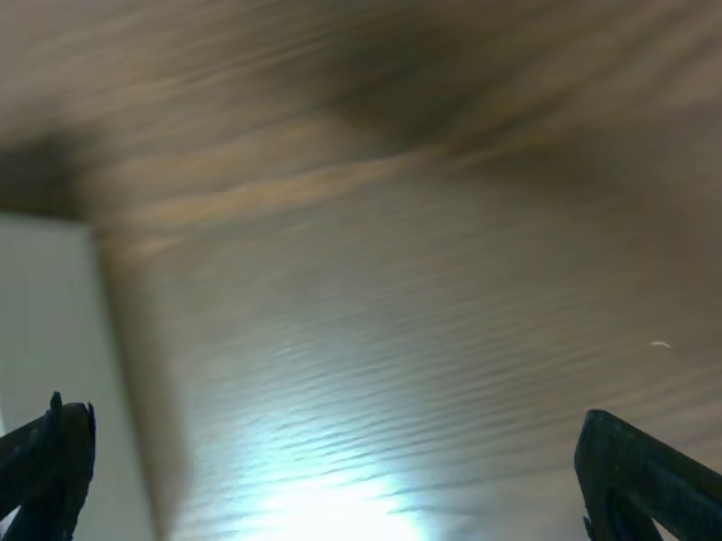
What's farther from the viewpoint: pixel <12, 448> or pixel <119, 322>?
pixel <119, 322>
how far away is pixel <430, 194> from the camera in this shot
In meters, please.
0.254 m
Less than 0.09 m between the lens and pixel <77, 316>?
no
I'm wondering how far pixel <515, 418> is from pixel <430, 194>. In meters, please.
0.123 m
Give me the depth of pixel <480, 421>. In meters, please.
0.255 m
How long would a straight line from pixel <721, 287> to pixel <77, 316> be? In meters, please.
0.319 m
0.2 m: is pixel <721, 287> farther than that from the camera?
yes
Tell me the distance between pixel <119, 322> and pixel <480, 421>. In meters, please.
0.199 m
